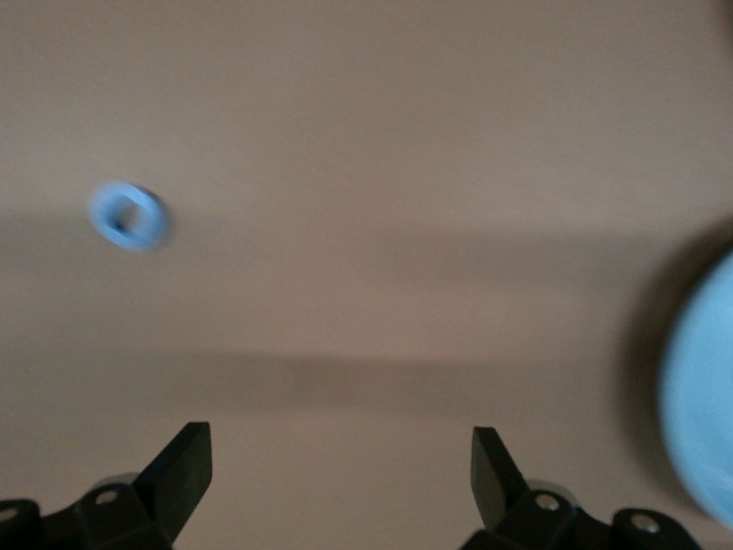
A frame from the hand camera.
Could you tell me how far apart point 89,70 and point 261,460 really are?
23.1 cm
Estimate how far point 440,313 lies from point 383,93 in the physical scene.
12.4 cm
Does the gap between the lens and point 383,93 exceed 11 cm? Answer yes or no.
Yes
